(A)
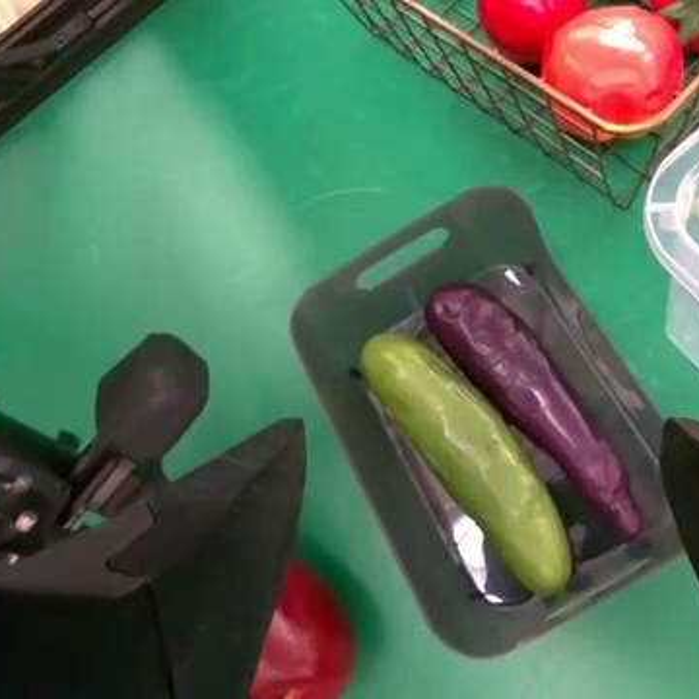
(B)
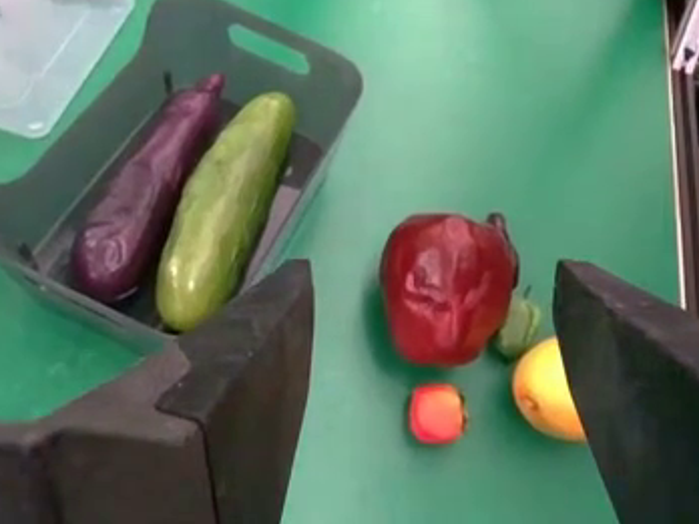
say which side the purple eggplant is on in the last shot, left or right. Left
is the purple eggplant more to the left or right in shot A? Right
